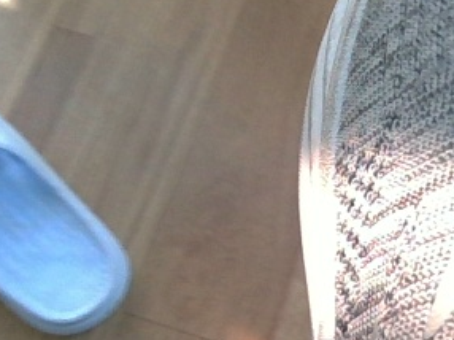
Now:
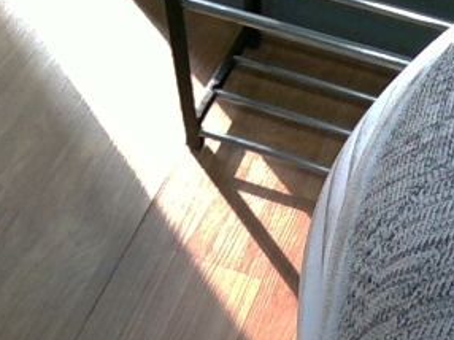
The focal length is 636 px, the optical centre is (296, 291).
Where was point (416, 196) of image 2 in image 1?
moved
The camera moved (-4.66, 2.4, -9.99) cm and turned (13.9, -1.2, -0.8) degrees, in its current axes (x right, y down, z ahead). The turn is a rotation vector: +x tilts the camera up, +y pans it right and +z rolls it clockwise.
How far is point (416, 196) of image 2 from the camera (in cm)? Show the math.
In image 1: it moved, so can't triangulate
Estimated depth ≈ 11.0 cm
